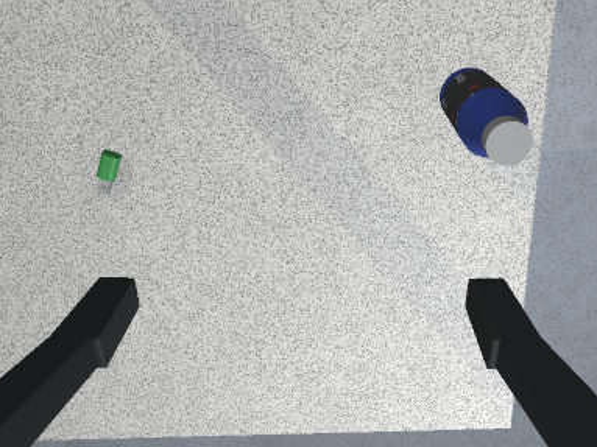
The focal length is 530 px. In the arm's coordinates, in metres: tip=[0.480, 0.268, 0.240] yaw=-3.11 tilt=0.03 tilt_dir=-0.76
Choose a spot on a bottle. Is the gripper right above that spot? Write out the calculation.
Bottle: at (487, 116)
Where the gripper would land: (332, 74)
Gap right in the image ≈ 0.107 m
Gap up in the image ≈ -0.005 m
Image right, in the arm's axes = (cos(yaw), sin(yaw)) = (cos(-3.11), sin(-3.11)) = (-1.000, -0.032)
Image up, in the arm's axes = (-sin(yaw), cos(yaw)) = (0.032, -1.000)
Move = gap right * image right + gap up * image up = 0.107 * (-1.000, -0.032) + (-0.005) * (0.032, -1.000) = (-0.107, 0.002) m
Target = tip + move = (0.480, 0.268) + (-0.107, 0.002) = (0.373, 0.270) m
Distance to move = sqrt((-0.107)^2 + 0.002^2) = 0.107 m
Lined up (within 0.02 m)? 0.107 >= 0.02, so no
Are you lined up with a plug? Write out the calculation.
Plug: at (108, 170)
Where the gripper would land: (332, 74)
Gap right in the image ≈ -0.204 m
Gap up in the image ≈ -0.086 m
Image right, in the arm's axes = (cos(yaw), sin(yaw)) = (cos(-3.11), sin(-3.11)) = (-1.000, -0.032)
Image up, in the arm's axes = (-sin(yaw), cos(yaw)) = (0.032, -1.000)
Move = gap right * image right + gap up * image up = -0.204 * (-1.000, -0.032) + (-0.086) * (0.032, -1.000) = (0.201, 0.093) m
Target = tip + move = (0.480, 0.268) + (0.201, 0.093) = (0.681, 0.361) m
Distance to move = sqrt(0.201^2 + 0.093^2) = 0.221 m
Lined up (within 0.02 m)? 0.221 >= 0.02, so no
